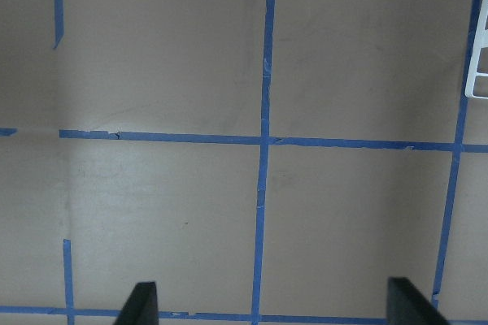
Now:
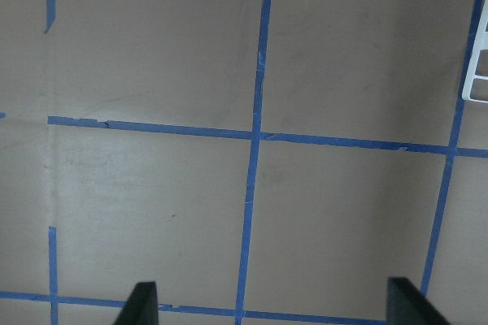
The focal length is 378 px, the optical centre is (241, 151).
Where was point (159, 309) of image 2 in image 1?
[175, 316]
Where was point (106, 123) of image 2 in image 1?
[117, 135]
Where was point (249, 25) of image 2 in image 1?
[254, 33]
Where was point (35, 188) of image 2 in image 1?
[48, 201]
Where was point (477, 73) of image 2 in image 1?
[478, 71]
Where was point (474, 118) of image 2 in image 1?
[478, 114]
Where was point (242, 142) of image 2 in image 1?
[252, 147]
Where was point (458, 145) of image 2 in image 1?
[463, 142]
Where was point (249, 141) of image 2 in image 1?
[258, 146]
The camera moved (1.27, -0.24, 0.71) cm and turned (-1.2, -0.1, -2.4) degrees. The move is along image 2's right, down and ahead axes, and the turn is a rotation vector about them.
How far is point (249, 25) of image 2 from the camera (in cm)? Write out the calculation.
Match in image 1: (254, 33)
Lens distortion: small
Corrected for the turn = (254, 33) rotated by (1.2, 0.1, 2.4) degrees = (260, 25)
Parallax in x = 260 - 249 = 11 px
Pixels from centre = 260 - 241 = 19 px
Depth = (focal length × move right - pixels from centre × move ahead) / parallax = (378 × 1.27 - 19 × 0.71) / 11 = (480.06 - 13.49) / 11 = 466.57 / 11 = 42.4 cm
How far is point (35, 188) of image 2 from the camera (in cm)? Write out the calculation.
Match in image 1: (48, 201)
Lens distortion: small
Corrected for the turn = (48, 201) rotated by (1.2, 0.1, 2.4) degrees = (48, 185)
Parallax in x = 48 - 35 = 13 px
Pixels from centre = 48 - 241 = -193 px
Depth = (focal length × move right - pixels from centre × move ahead) / parallax = (378 × 1.27 - (-193) × 0.71) / 13 = (480.06 - (-137.03)) / 13 = 617.09 / 13 = 47.5 cm
